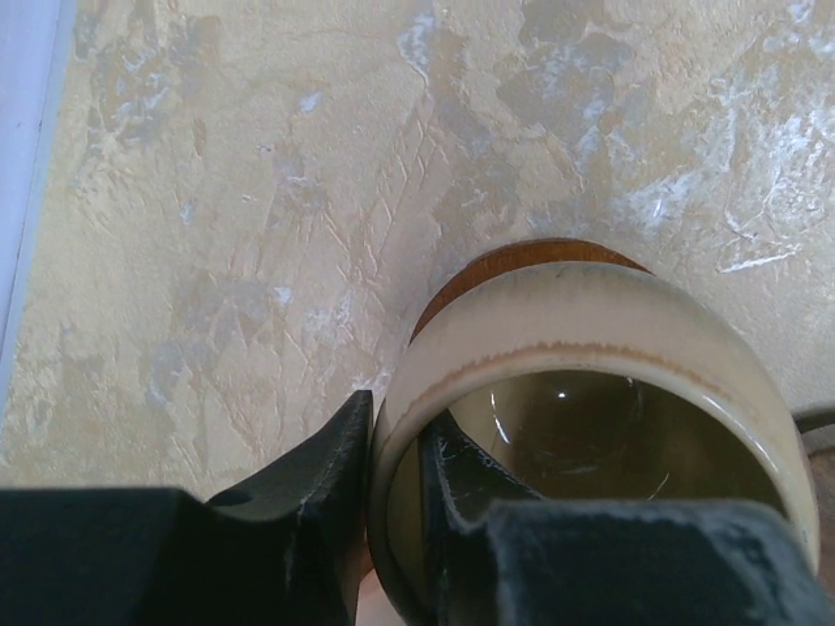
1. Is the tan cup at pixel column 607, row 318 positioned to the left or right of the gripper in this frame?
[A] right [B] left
A
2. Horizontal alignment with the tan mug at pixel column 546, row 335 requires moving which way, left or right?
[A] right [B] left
A
